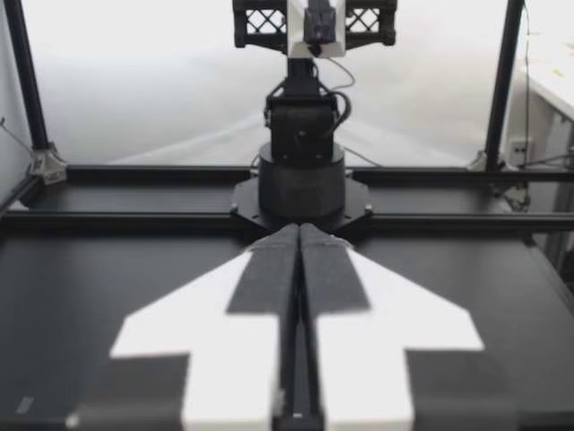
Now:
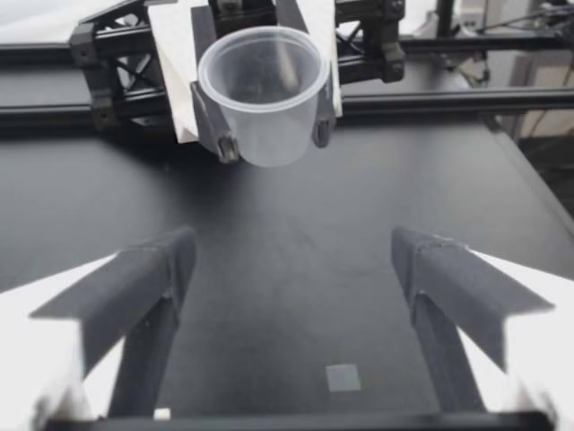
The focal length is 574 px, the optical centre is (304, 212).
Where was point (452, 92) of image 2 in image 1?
[495, 215]
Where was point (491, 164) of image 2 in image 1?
[524, 270]
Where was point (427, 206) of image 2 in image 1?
[475, 297]
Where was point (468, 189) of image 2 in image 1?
[506, 287]
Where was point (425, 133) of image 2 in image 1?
[475, 245]
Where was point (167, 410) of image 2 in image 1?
[300, 414]
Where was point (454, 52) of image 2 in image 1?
[500, 182]
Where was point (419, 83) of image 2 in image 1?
[471, 207]
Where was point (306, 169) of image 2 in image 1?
[386, 267]
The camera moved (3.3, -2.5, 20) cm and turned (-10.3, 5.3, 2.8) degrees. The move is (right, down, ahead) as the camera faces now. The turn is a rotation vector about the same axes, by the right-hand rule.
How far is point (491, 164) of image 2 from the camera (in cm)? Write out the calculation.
In image 1: (524, 270)
Lens distortion: small
Without the rotation = (524, 270) rotated by (10.3, -5.3, -2.8) degrees = (465, 157)
Shift in x = 465 − 491 = -26 px
Pixels from centre = 465 − 304 = 161 px
Depth = (focal length × move right − pixels from centre × move ahead) ÷ shift = (574 × 3.3 − 161 × 20) ÷ (-26) = (1894.2 − 3220) ÷ (-26) = -1325.8 ÷ (-26) = 51.0 cm
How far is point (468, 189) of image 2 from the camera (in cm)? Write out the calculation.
In image 1: (506, 287)
Lens distortion: small
Without the rotation = (506, 287) rotated by (10.3, -5.3, -2.8) degrees = (448, 174)
Shift in x = 448 − 468 = -20 px
Pixels from centre = 448 − 304 = 144 px
Depth = (focal length × move right − pixels from centre × move ahead) ÷ shift = (574 × 3.3 − 144 × 20) ÷ (-20) = (1894.2 − 2880) ÷ (-20) = -985.8 ÷ (-20) = 49.3 cm
